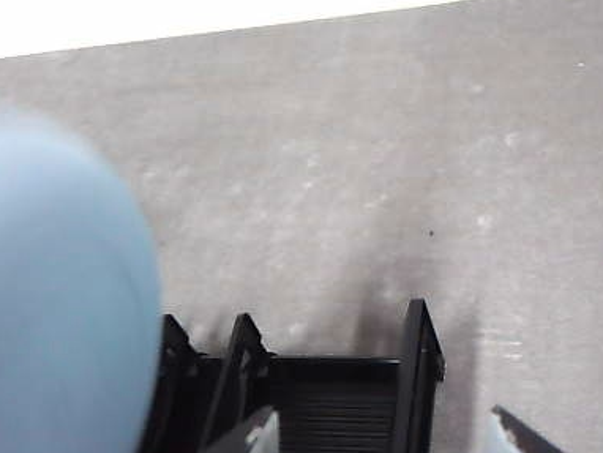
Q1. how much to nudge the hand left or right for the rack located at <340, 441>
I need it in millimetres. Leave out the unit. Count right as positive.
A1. -27

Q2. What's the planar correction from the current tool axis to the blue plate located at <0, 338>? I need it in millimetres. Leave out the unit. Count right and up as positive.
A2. (-145, -44)

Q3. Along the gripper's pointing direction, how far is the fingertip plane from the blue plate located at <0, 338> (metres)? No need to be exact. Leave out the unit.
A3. 0.13

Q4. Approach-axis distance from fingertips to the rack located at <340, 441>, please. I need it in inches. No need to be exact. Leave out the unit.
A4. 10

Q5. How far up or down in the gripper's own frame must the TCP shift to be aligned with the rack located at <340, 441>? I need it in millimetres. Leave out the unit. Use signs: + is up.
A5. -178

